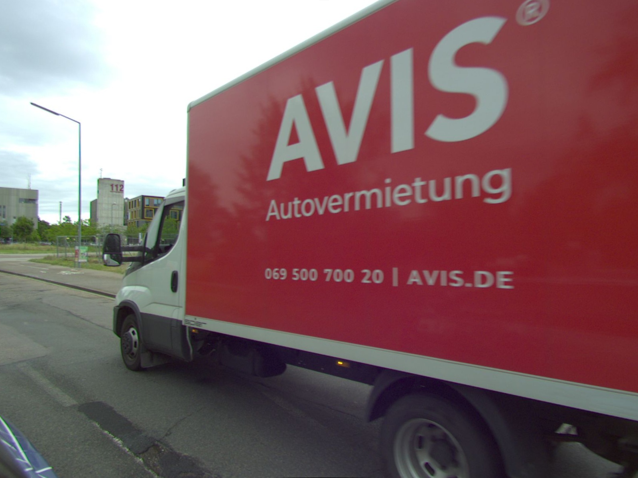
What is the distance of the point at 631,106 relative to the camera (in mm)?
1529

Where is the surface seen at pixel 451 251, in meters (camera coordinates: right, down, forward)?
(0.68, 0.06, 2.01)

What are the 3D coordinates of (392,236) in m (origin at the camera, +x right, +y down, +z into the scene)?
(0.43, -0.01, 2.28)

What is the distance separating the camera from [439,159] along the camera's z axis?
2.10 meters

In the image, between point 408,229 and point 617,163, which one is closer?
point 617,163

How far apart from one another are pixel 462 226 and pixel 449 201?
0.15m

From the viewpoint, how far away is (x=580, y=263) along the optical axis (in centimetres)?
162

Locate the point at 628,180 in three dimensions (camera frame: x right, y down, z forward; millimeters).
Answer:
(1212, -223, 1526)

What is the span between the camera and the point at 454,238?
2008 mm

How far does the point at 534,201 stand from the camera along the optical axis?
1.76 m

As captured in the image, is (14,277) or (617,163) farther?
(14,277)

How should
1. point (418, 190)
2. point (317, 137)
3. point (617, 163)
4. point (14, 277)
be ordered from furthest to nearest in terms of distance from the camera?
1. point (14, 277)
2. point (317, 137)
3. point (418, 190)
4. point (617, 163)

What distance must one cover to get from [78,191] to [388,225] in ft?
84.2

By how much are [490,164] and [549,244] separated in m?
0.45

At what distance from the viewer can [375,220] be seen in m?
2.39

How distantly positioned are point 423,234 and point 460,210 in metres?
0.25

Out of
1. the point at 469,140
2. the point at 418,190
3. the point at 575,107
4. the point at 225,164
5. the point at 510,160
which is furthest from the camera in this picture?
the point at 225,164

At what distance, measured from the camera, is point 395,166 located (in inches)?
90.4

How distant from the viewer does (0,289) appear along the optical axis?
1366cm

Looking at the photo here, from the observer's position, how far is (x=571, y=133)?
5.44 feet

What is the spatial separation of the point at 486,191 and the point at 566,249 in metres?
0.43

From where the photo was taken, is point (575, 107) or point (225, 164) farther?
point (225, 164)

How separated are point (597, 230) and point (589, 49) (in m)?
0.74
